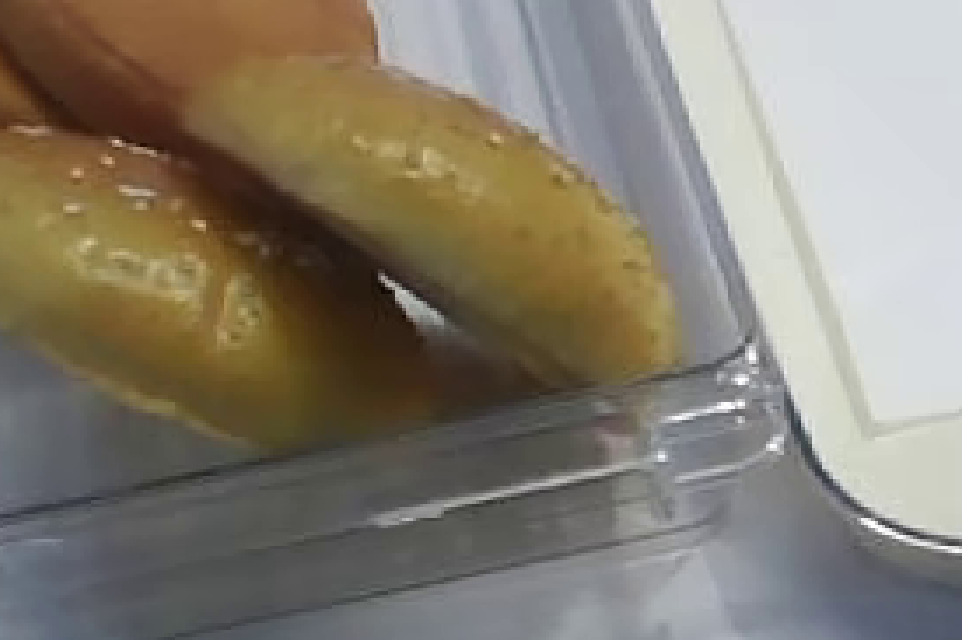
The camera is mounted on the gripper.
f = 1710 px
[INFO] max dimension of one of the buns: 3.2 inches
